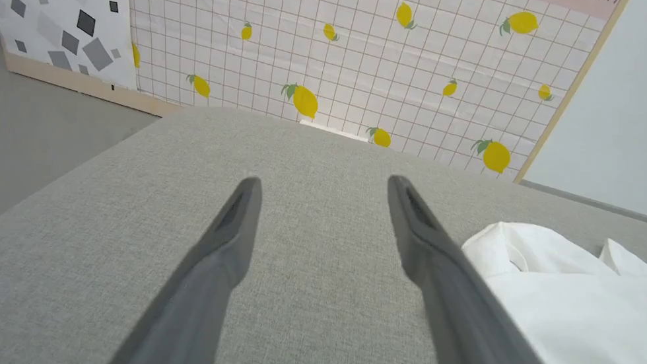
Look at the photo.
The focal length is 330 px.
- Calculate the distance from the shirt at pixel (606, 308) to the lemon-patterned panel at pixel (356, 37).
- 76.8 cm
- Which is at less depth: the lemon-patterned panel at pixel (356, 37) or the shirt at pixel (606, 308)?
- the shirt
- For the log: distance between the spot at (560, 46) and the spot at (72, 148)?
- 130.1 cm
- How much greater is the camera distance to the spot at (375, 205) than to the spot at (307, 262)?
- 7.3 cm
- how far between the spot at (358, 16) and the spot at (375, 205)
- 65.6 cm
